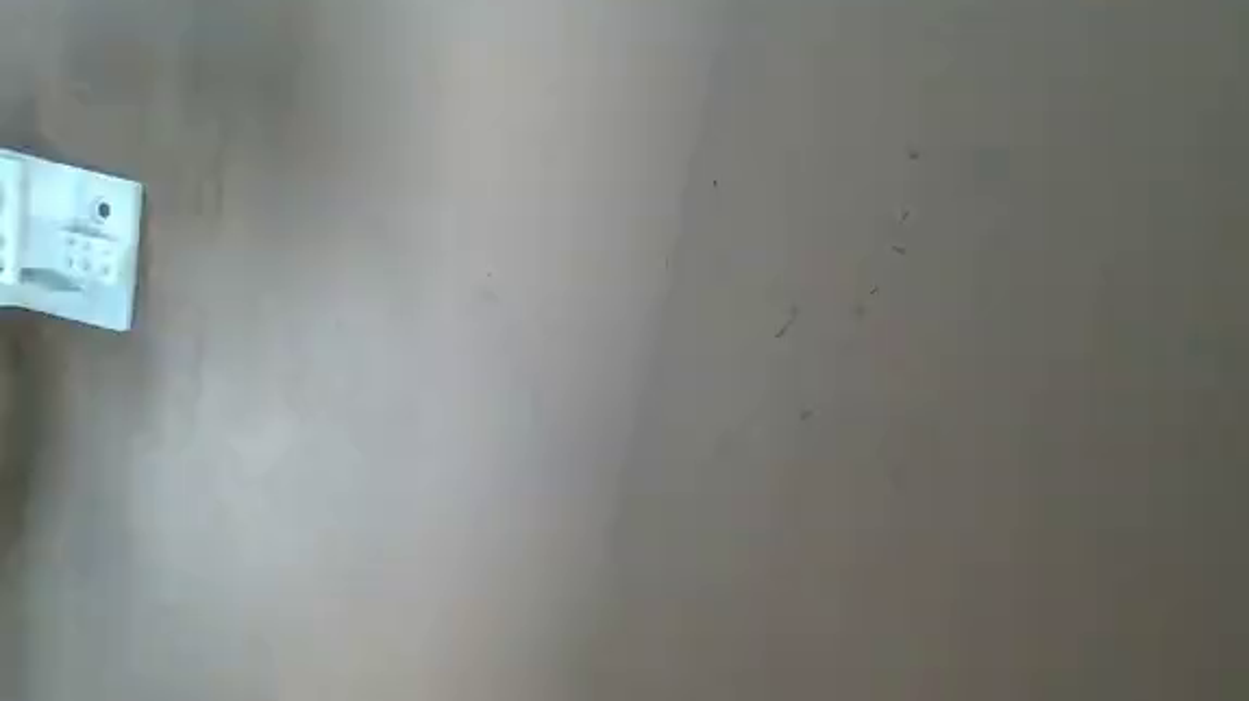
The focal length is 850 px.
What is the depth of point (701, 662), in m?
0.589
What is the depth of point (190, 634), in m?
0.616
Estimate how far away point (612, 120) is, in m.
0.522
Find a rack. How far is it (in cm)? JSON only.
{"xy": [66, 242], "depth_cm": 54.4}
